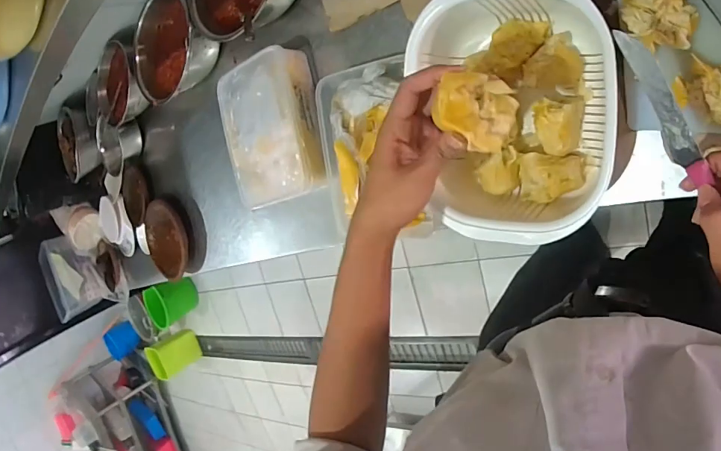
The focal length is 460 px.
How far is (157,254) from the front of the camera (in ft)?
3.671

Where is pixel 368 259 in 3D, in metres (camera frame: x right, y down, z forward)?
(0.008, 0.031, 0.416)

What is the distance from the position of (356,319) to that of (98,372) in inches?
154.31

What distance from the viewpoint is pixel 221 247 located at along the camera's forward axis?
3.204 feet

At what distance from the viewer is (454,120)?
0.343 m

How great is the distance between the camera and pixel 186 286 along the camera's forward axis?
105.13 inches

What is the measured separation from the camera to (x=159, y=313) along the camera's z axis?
2.375m

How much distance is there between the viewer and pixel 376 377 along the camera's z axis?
42.8 centimetres

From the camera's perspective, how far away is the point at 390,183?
1.285 feet

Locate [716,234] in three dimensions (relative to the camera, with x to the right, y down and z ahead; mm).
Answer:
(269, -3, 274)

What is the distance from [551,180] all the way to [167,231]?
2.998 feet

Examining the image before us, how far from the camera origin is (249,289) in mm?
2344

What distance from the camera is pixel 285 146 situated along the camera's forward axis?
26.82 inches

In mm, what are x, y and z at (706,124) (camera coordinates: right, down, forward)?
(366, -129, 389)

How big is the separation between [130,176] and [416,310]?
113.7cm
